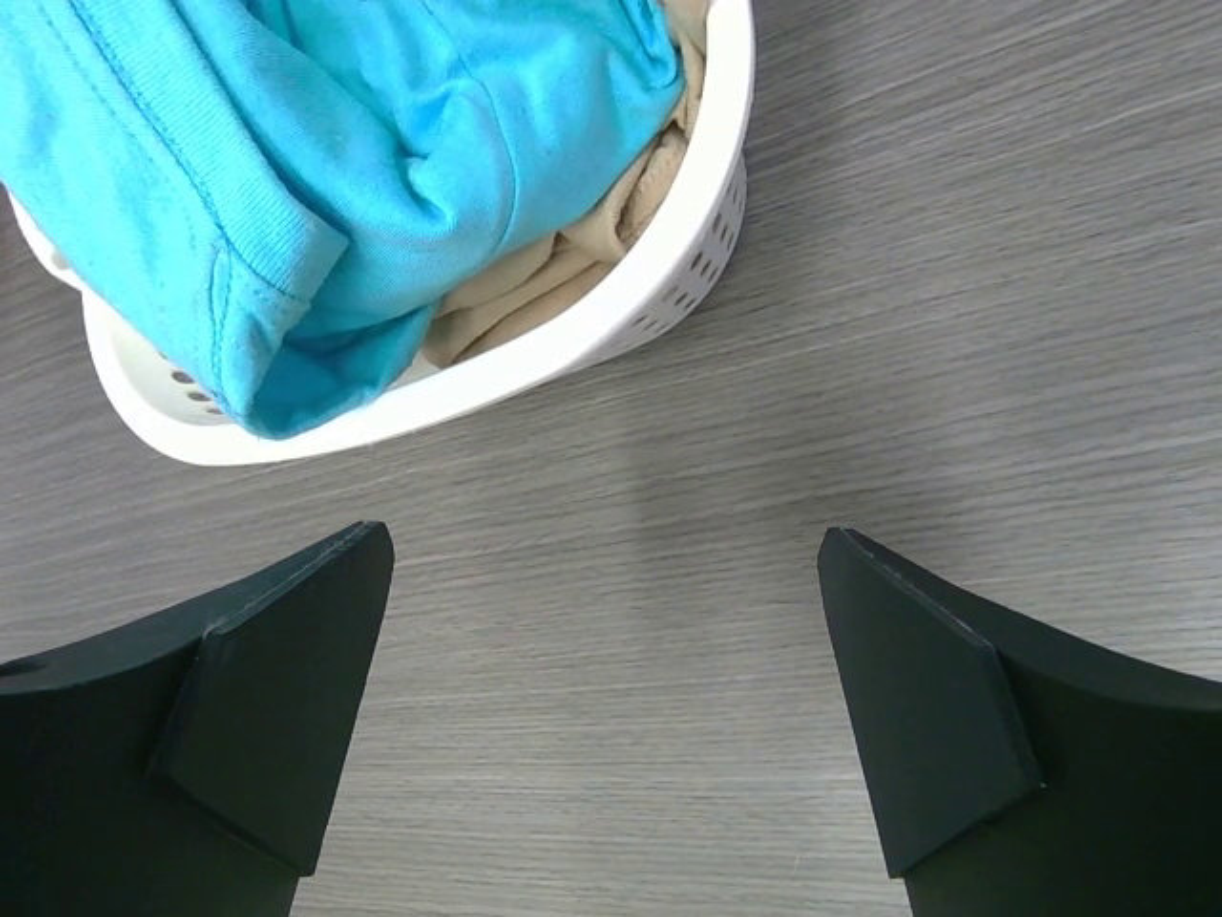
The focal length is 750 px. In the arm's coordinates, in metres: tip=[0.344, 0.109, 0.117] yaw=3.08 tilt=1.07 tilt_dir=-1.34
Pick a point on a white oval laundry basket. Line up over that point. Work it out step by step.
White oval laundry basket: at (669, 272)
Spot straight below the gripper: (750, 549)
Error right in the image ≈ 0.008 m (measured in the arm's xy plane; from this camera angle, the point appears left of the landing spot)
Error up in the image ≈ 0.062 m
Image right, in the arm's axes = (cos(yaw), sin(yaw)) = (cos(3.08), sin(3.08)) = (-0.998, 0.062)
Image up, in the arm's axes = (-sin(yaw), cos(yaw)) = (-0.062, -0.998)
Move = error right × image right + error up × image up = 0.008 × (-0.998, 0.062) + 0.062 × (-0.062, -0.998) = (-0.012, -0.061) m
Goal = tip + move = (0.344, 0.109) + (-0.012, -0.061) = (0.332, 0.048) m
Distance to move = √((-0.012)² + (-0.061)²) = 0.062 m
Lined up before moving (within 0.02 m)? 0.062 ≥ 0.02, so no
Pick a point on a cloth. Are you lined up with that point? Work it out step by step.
Cloth: at (270, 176)
Spot straight below the gripper: (750, 549)
Error right in the image ≈ -0.049 m
Error up in the image ≈ 0.070 m
Image right, in the arm's axes = (cos(yaw), sin(yaw)) = (cos(3.08), sin(3.08)) = (-0.998, 0.062)
Image up, in the arm's axes = (-sin(yaw), cos(yaw)) = (-0.062, -0.998)
Move = error right × image right + error up × image up = -0.049 × (-0.998, 0.062) + 0.070 × (-0.062, -0.998) = (0.045, -0.073) m
Goal = tip + move = (0.344, 0.109) + (0.045, -0.073) = (0.389, 0.036) m
Distance to move = √(0.045² + (-0.073)²) = 0.086 m
Lined up (within 0.02 m)? 0.086 ≥ 0.02, so no
